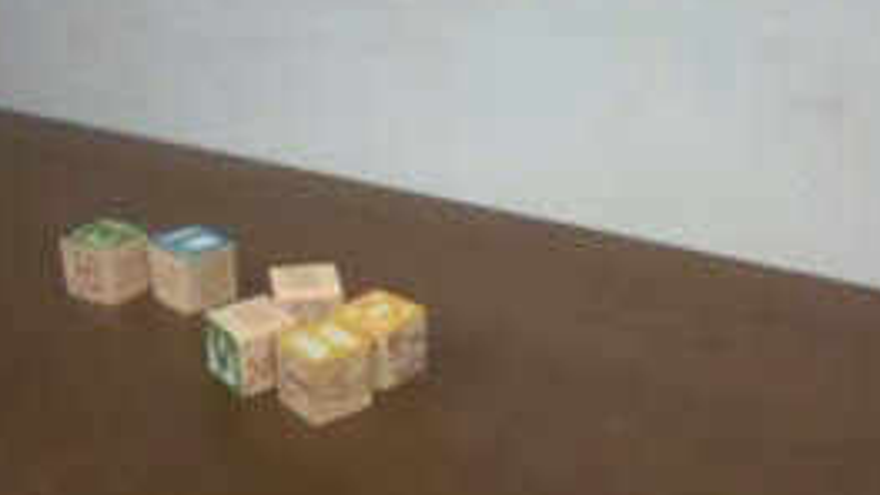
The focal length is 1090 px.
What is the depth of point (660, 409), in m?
0.478
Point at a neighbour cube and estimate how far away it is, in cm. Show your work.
Location: (245, 326)
Edge pixels: (250, 299), (250, 396)
Apparent size = 396 − 299 = 97 px
Physical size ≈ 4.1 cm
Distance from the camera = focal length × physical size ÷ apparent size = 1090 × 4.1 ÷ 97 = 46.1 cm
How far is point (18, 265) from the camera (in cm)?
55.3
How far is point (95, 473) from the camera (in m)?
0.406
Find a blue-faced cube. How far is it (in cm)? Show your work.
Location: (192, 249)
Edge pixels: (152, 270), (235, 270)
Apparent size = 235 − 152 = 83 px
Physical size ≈ 3.9 cm
Distance from the camera = focal length × physical size ÷ apparent size = 1090 × 3.9 ÷ 83 = 51.2 cm
